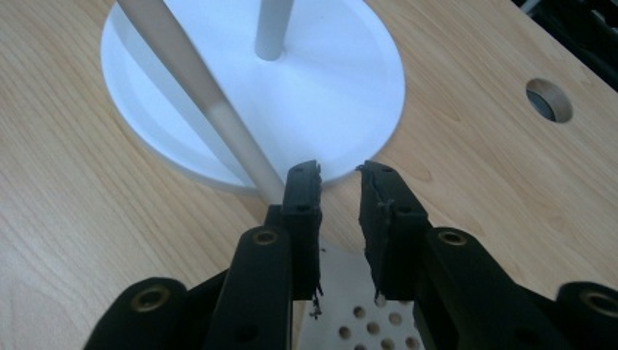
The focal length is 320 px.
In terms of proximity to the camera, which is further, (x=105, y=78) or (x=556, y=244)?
(x=556, y=244)

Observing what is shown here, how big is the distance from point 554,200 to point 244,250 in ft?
0.895

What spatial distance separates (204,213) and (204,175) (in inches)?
0.86

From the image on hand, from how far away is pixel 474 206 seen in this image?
0.742ft

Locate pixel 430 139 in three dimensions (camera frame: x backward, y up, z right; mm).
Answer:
(-240, 27, 93)

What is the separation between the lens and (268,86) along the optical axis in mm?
214

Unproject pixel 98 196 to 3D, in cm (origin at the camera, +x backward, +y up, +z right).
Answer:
(-17.1, -1.2, -11.4)

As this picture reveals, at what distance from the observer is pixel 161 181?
0.182m

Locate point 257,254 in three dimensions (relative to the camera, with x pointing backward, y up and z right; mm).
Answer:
(-66, -17, -11)

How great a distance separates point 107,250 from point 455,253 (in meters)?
0.167

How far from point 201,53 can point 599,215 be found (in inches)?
12.86

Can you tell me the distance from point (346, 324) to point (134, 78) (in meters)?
0.189

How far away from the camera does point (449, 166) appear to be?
23.4cm

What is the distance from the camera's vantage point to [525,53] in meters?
0.309

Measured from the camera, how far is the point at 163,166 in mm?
186

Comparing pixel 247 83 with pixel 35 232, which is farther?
pixel 247 83

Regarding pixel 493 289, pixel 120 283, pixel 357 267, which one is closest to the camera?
pixel 493 289

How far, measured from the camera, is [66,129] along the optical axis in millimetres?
181

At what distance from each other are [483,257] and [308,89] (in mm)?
178

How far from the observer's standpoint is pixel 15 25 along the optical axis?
0.199 m

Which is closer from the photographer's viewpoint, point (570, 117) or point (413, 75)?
point (413, 75)

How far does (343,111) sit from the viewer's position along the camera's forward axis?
0.220 m

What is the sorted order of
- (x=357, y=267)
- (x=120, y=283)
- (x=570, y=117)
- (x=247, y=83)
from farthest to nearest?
1. (x=570, y=117)
2. (x=247, y=83)
3. (x=357, y=267)
4. (x=120, y=283)
